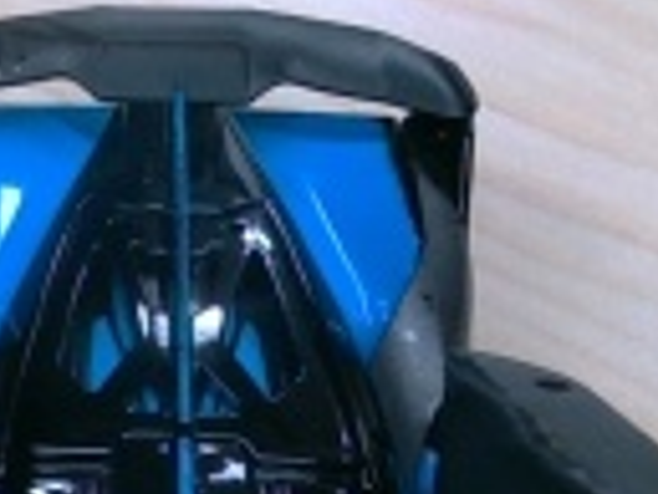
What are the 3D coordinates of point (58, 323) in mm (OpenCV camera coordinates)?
(-24, 7, 95)

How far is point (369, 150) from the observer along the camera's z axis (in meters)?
0.117

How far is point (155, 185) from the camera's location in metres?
0.106

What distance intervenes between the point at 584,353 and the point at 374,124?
0.173 feet

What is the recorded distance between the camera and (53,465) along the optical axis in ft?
0.277

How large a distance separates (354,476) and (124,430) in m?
0.019

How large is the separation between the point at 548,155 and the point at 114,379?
0.338ft

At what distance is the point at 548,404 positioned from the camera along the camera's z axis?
0.086 metres

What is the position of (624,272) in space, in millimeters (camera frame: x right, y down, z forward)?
(39, 4, 166)

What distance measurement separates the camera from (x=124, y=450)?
0.281 ft

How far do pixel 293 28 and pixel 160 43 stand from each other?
0.048ft

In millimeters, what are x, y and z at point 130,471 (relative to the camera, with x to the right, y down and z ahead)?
(-15, 17, 84)

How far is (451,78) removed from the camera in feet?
0.399

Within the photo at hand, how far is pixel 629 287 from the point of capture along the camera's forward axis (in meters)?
0.164

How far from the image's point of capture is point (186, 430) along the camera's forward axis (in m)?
0.087

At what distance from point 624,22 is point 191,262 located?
4.79 inches

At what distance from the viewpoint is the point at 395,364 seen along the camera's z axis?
0.327 feet
